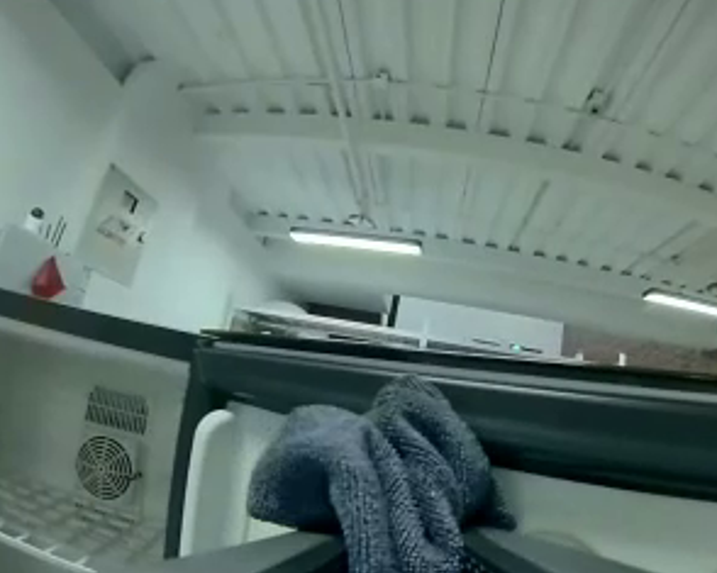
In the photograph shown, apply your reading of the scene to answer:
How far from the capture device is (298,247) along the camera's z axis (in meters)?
4.20

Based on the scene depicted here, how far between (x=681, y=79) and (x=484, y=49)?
99.7 cm

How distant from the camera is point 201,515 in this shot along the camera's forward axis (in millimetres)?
156

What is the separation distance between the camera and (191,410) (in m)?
0.19

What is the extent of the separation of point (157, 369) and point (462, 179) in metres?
2.76

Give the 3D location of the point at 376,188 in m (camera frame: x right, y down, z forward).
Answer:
(0.145, -0.834, 3.148)

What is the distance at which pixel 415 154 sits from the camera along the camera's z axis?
7.731ft

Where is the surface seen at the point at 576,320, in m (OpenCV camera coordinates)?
(2.221, 0.301, 3.347)

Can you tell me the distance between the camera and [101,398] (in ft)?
1.41

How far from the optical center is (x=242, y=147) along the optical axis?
9.736 feet

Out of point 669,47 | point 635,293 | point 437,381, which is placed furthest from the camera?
point 635,293

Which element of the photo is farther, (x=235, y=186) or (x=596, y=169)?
(x=235, y=186)

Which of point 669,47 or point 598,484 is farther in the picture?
point 669,47

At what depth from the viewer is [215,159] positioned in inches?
119.64

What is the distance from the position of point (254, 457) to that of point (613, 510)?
15.4cm

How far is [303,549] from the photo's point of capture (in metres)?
0.08

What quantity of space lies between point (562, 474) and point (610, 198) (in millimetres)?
2928

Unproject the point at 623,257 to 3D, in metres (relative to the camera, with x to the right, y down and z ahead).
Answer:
(2.423, -0.346, 2.911)

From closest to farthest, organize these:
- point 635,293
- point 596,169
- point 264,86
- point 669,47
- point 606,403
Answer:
1. point 606,403
2. point 669,47
3. point 596,169
4. point 264,86
5. point 635,293

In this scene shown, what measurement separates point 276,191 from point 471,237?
1.94 m

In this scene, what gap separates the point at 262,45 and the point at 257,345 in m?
2.35

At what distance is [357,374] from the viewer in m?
0.13
